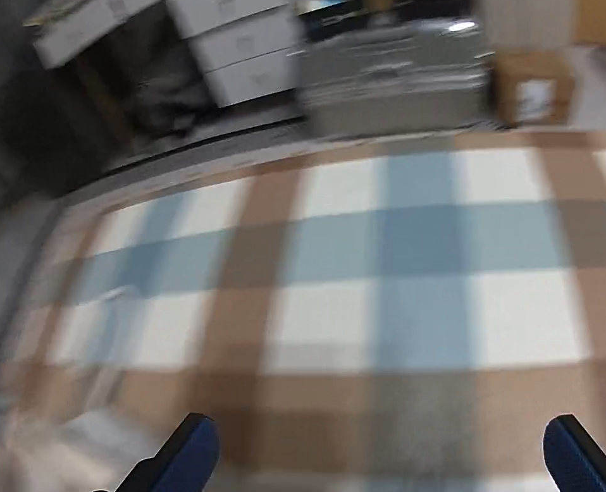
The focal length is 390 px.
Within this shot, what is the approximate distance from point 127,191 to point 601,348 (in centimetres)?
145.3

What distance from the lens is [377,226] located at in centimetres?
25.8

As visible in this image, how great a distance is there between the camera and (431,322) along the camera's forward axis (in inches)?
7.78

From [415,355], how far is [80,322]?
11.54 inches

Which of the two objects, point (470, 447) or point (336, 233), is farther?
point (336, 233)

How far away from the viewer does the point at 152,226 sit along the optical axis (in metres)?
0.356

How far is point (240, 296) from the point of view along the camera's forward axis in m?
0.258

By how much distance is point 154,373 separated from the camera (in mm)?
242

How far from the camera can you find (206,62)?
111.1cm

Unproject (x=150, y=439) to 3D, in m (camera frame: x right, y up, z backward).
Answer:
(-0.100, -0.113, -0.208)

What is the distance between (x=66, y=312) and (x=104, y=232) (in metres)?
0.095

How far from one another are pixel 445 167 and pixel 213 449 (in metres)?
0.248

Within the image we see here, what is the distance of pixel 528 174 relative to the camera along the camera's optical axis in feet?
0.803

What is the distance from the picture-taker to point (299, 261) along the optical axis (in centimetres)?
25.9

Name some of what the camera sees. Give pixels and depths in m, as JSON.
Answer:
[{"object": "checked cloth", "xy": [411, 270], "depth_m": 0.225}, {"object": "cardboard carton", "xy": [537, 86], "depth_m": 0.769}]

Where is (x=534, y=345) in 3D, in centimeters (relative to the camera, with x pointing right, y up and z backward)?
(11.6, -4.9, -16.8)

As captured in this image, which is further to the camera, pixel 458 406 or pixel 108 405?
pixel 108 405

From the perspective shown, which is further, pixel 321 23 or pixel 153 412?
pixel 321 23
